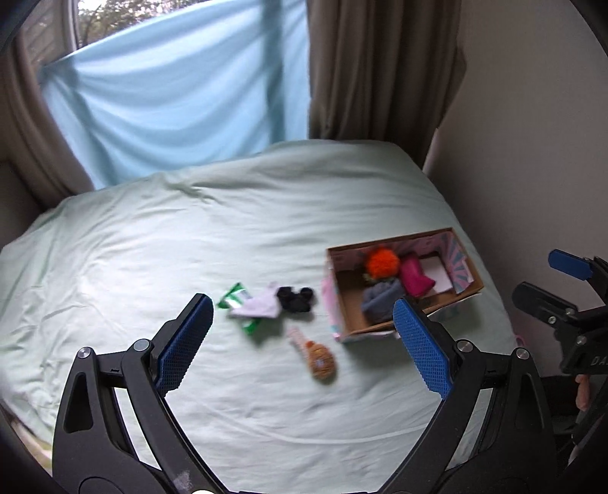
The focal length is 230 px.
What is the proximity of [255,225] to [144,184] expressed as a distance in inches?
20.24

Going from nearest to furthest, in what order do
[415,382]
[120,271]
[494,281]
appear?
1. [415,382]
2. [120,271]
3. [494,281]

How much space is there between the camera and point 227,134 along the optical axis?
3.040ft

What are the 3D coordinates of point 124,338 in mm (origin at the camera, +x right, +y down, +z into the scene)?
(-435, 251, 395)

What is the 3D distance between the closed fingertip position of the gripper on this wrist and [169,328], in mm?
77

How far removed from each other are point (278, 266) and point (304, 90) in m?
0.747

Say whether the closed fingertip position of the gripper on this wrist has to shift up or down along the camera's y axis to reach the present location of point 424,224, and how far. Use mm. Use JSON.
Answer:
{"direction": "up", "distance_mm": 60}

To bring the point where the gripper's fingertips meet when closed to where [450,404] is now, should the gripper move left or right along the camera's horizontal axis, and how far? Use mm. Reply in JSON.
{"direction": "right", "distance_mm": 40}

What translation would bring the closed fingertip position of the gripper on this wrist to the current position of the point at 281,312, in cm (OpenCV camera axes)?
(-5.0, 12.9, 33.9)

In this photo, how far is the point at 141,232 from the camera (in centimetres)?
58.6

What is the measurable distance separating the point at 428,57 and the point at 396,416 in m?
1.084

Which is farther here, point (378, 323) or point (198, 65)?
point (198, 65)

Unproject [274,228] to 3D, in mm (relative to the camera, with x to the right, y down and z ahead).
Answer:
(-79, -14, 600)

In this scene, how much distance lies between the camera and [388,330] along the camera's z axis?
0.362 meters

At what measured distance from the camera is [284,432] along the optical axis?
31.4cm

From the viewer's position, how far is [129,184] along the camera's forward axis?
0.725 m

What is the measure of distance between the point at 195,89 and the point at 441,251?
1.016 meters

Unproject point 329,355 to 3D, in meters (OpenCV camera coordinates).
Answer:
(0.044, 0.223, 0.385)

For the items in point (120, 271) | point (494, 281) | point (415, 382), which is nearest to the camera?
point (415, 382)

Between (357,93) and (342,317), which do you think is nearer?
(342,317)

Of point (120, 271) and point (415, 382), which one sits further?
point (120, 271)

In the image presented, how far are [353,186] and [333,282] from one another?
0.375 meters

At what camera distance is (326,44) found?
52.9 centimetres

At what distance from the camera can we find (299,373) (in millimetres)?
390

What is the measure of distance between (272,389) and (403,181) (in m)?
0.688

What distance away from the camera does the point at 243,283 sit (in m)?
0.508

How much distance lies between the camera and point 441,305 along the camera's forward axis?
0.365m
